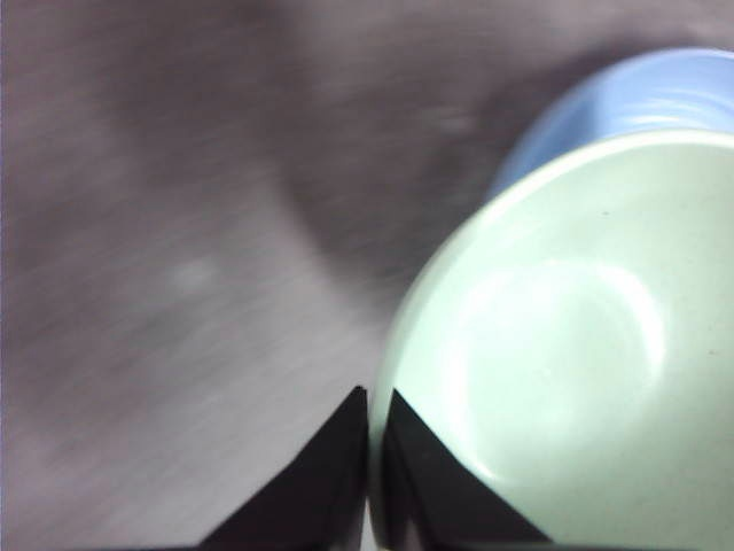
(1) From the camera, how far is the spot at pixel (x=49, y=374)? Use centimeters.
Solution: 20.7 centimeters
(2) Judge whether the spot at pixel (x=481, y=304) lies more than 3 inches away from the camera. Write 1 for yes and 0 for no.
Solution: 1
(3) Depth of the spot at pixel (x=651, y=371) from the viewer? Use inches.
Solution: 6.7 inches
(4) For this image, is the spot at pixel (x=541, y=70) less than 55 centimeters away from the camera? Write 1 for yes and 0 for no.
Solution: 1
